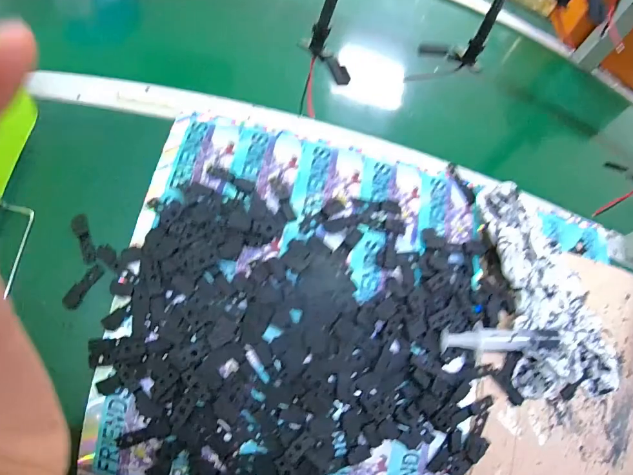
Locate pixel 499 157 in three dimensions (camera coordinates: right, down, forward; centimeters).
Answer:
(48.9, -21.6, 96.2)

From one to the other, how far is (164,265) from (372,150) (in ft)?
0.821

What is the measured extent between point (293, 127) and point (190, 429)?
32.2 cm

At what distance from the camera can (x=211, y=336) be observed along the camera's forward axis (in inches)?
12.68

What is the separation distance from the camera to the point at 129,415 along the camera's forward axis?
29.1 centimetres

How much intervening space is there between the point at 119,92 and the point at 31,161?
0.133 metres

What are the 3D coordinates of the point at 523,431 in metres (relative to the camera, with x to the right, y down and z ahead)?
(0.222, 0.201, 0.342)

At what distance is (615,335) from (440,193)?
0.308 meters

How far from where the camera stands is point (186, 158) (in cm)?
38.8

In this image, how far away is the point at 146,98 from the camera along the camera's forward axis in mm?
407

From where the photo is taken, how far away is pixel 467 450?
32.2cm

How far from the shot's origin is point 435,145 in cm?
101.4

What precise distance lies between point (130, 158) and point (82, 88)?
0.136m

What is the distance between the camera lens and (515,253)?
1.251 feet

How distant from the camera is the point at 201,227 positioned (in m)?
0.356

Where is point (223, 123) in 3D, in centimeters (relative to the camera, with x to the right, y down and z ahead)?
(-10.0, -12.5, 41.2)

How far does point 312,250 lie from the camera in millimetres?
376
